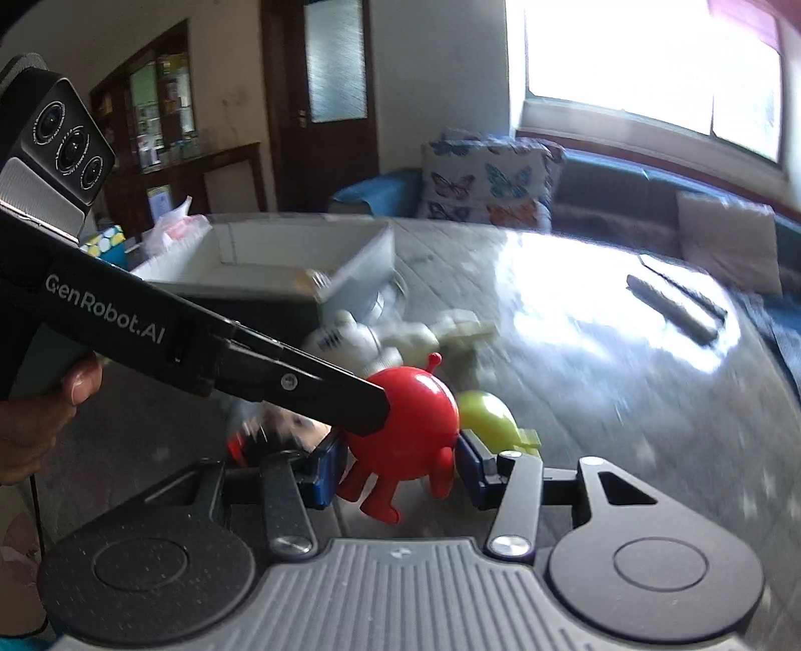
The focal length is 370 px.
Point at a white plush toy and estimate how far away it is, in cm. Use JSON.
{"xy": [349, 344], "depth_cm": 26.4}
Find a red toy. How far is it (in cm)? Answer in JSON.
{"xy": [415, 441], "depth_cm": 12.4}
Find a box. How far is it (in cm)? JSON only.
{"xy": [257, 272], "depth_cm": 48.4}
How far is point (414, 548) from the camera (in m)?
0.05
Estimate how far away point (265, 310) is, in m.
0.29
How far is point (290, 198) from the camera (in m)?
2.51
